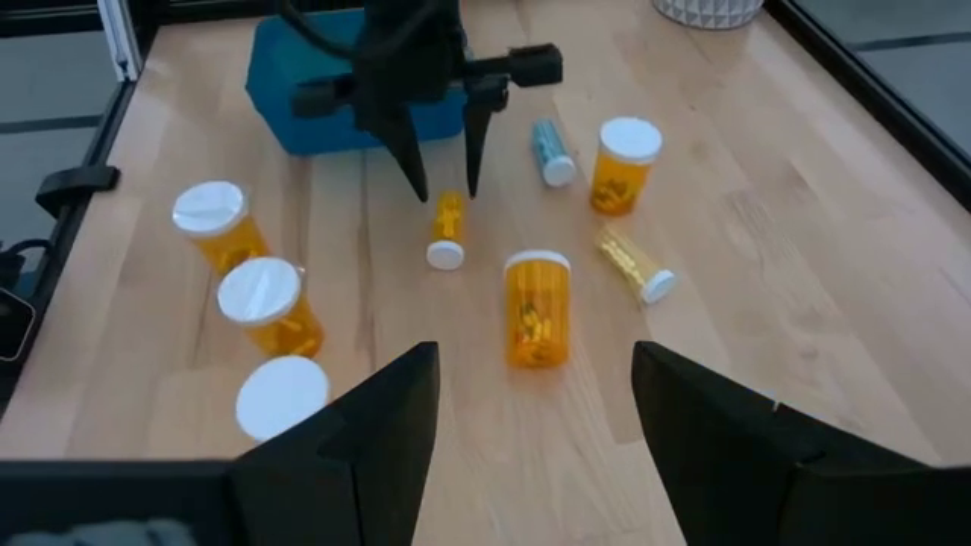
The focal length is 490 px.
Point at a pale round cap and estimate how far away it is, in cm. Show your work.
Location: (210, 210)
Edges: (173, 208), (246, 208)
Size in pixels = 246 - 173 = 73 px
Real size ≈ 4.7 cm
Depth = focal length · real size / size in pixels = 490 · 4.7 / 73 = 31.5 cm
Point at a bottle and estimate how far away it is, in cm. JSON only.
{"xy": [261, 296], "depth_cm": 27.7}
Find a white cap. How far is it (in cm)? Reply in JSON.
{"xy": [284, 392], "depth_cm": 24.5}
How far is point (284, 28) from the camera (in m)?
0.45
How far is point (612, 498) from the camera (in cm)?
27.6
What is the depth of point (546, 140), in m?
0.42
